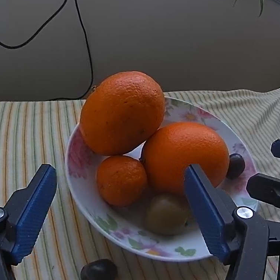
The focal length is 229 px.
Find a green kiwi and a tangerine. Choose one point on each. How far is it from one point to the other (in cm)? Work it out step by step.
Green kiwi: at (166, 214), depth: about 14.3 cm
Tangerine: at (121, 181), depth: about 15.0 cm
Offset across the image: about 3.9 cm
Depth offset = 15.0 - 14.3 = 0.7 cm
Distance = sqrt(offset across the image^2 + depth offset^2) = sqrt(3.9^2 + 0.7^2) = 4.0 cm
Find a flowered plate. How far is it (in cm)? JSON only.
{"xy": [77, 188], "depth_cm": 15.7}
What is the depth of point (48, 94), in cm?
48.3
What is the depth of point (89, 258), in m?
0.143
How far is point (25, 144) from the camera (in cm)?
21.4
